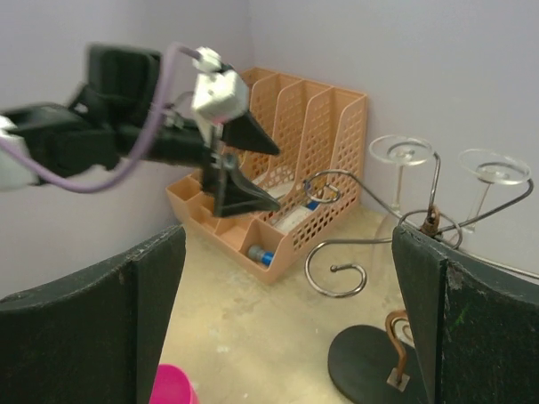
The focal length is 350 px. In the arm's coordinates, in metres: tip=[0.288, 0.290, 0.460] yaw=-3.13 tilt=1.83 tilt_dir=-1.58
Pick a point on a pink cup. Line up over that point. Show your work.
Pink cup: at (172, 388)
Spot straight below the gripper: below the picture
Gap right in the picture ≈ -0.168 m
Gap up in the picture ≈ 0.086 m
Picture right, in the arm's axes = (cos(yaw), sin(yaw)) = (cos(-3.13), sin(-3.13)) = (-1.000, -0.012)
Picture up, in the arm's axes = (-sin(yaw), cos(yaw)) = (0.012, -1.000)
Move = gap right × picture right + gap up × picture up = -0.168 × (-1.000, -0.012) + 0.086 × (0.012, -1.000) = (0.169, -0.084) m
Target = tip + move = (0.288, 0.290) + (0.169, -0.084) = (0.457, 0.206) m
Length of the move = √(0.169² + (-0.084)²) = 0.189 m
Already lined up (within 0.02 m)? 0.189 ≥ 0.02, so no
